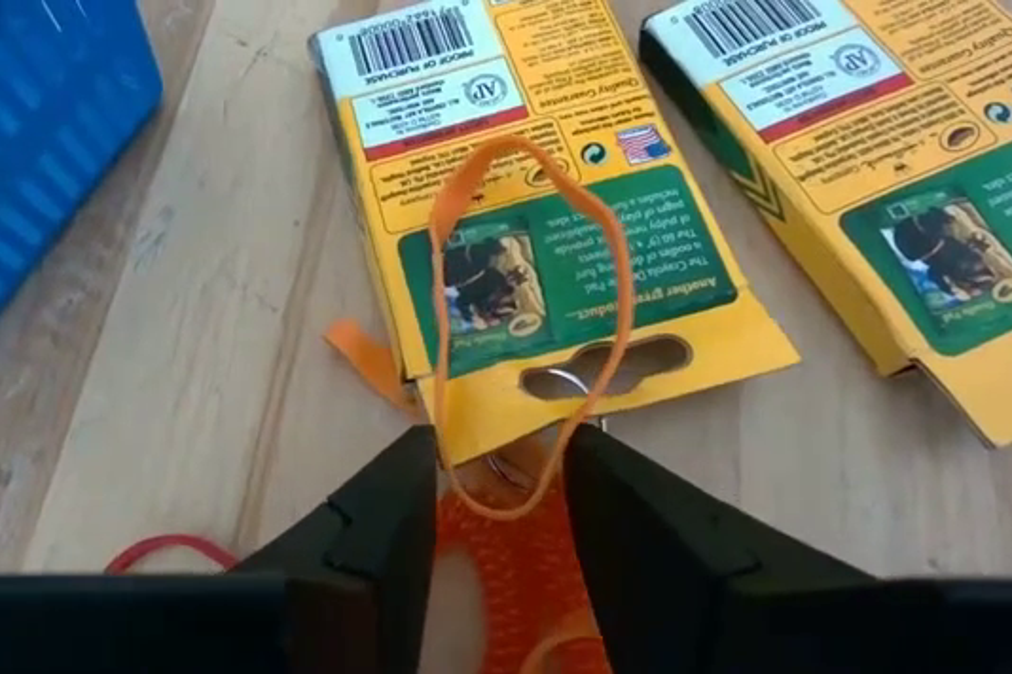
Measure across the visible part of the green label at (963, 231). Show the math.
True size ≈ 3.4 cm
Edges: (940, 175), (1006, 332)
Size in the image = √((1006 - 940)² + (332 - 175)²) = 170 px
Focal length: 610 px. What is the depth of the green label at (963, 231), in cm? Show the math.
Distance from the camera = focal length · true size / size in the image = 610 · 3.4 / 170 = 12.2 cm
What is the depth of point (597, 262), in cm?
12.1
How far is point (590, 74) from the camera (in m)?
0.139
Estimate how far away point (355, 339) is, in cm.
13.1
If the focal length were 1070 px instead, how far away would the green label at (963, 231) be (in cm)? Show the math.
Distance from the camera = focal length · true size / size in the image = 1070 · 3.4 / 170 = 21.4 cm
